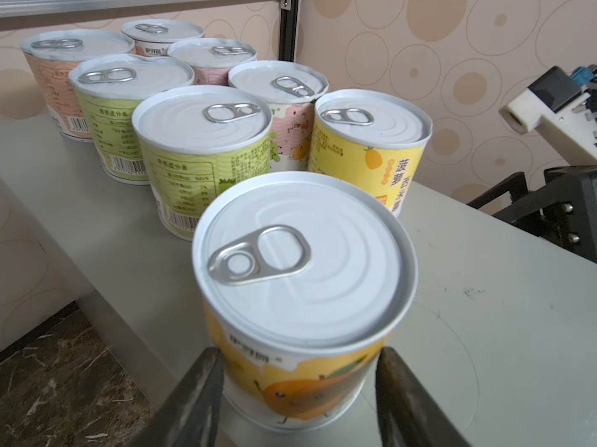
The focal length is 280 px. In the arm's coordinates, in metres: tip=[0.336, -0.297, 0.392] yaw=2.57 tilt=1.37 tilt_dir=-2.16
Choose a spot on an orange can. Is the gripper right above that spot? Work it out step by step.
Orange can: pixel (304, 281)
Where the gripper would land: (296, 364)
Error right in the image: about 0.000 m
Error up in the image: about 0.009 m
Image right, in the arm's axes = (cos(yaw), sin(yaw)) = (cos(2.57), sin(2.57)) = (-0.841, 0.541)
Image up, in the arm's axes = (-sin(yaw), cos(yaw)) = (-0.541, -0.841)
Move = error right * image right + error up * image up = 0.000 * (-0.841, 0.541) + 0.009 * (-0.541, -0.841) = (-0.005, -0.008) m
New position = tip + move = (0.336, -0.297) + (-0.005, -0.008) = (0.331, -0.305) m
Length of the move = sqrt((-0.005)^2 + (-0.008)^2) = 0.009 m
Lined up (within 0.02 m)? 0.009 < 0.02, so yes
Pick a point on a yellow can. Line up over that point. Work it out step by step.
Yellow can: pixel (375, 141)
Where the gripper would land: (296, 364)
Error right in the image: about 0.043 m
Error up in the image: about 0.104 m
Image right, in the arm's axes = (cos(yaw), sin(yaw)) = (cos(2.57), sin(2.57)) = (-0.841, 0.541)
Image up, in the arm's axes = (-sin(yaw), cos(yaw)) = (-0.541, -0.841)
Move = error right * image right + error up * image up = 0.043 * (-0.841, 0.541) + 0.104 * (-0.541, -0.841) = (-0.092, -0.064) m
New position = tip + move = (0.336, -0.297) + (-0.092, -0.064) = (0.244, -0.361) m
Length of the move = sqrt((-0.092)^2 + (-0.064)^2) = 0.112 m
Lined up before the move (within 0.02 m)? 0.112 >= 0.02, so no
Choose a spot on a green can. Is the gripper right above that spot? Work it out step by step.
Green can: pixel (199, 141)
Where the gripper would land: (296, 364)
Error right in the image: about -0.051 m
Error up in the image: about 0.088 m
Image right, in the arm's axes = (cos(yaw), sin(yaw)) = (cos(2.57), sin(2.57)) = (-0.841, 0.541)
Image up, in the arm's axes = (-sin(yaw), cos(yaw)) = (-0.541, -0.841)
Move = error right * image right + error up * image up = -0.051 * (-0.841, 0.541) + 0.088 * (-0.541, -0.841) = (-0.005, -0.102) m
New position = tip + move = (0.336, -0.297) + (-0.005, -0.102) = (0.331, -0.399) m
Length of the move = sqrt((-0.005)^2 + (-0.102)^2) = 0.102 m
Lined up (within 0.02 m)? 0.102 >= 0.02, so no
